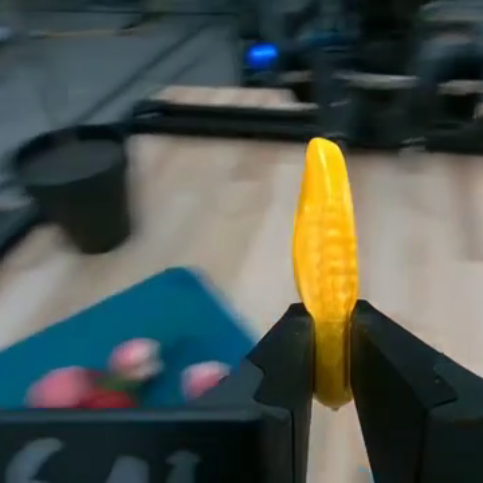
- the small yellow toy corn cob near (326, 236) vertical displacement from gripper boresight, wrist camera (cm): 2.3 up
- TCP lateral offset to the small yellow toy corn cob near (326, 236) (cm): 0.1 to the left
